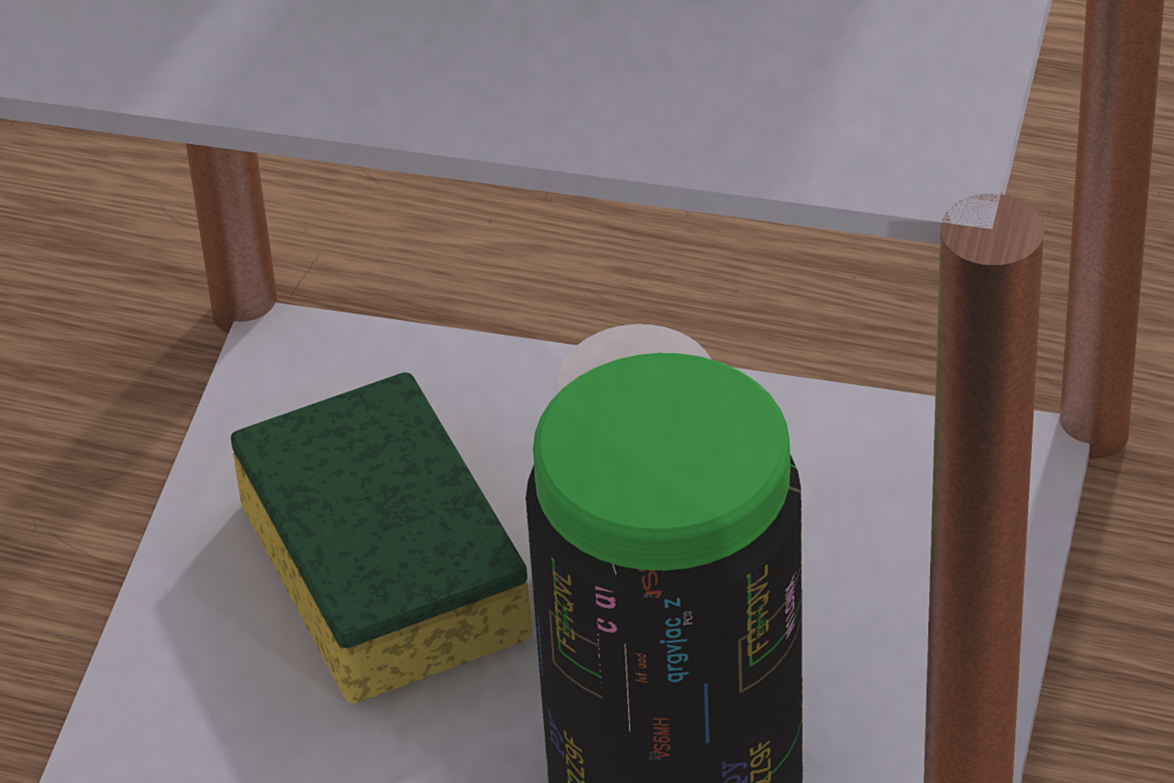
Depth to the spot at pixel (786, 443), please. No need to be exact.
It's 97 cm away.
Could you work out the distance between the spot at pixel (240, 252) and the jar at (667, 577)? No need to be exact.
It's about 27 cm.
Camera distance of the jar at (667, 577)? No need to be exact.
96 cm from the camera.
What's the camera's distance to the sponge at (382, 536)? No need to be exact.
About 110 cm.
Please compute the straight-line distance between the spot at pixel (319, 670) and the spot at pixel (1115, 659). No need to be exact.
22 cm
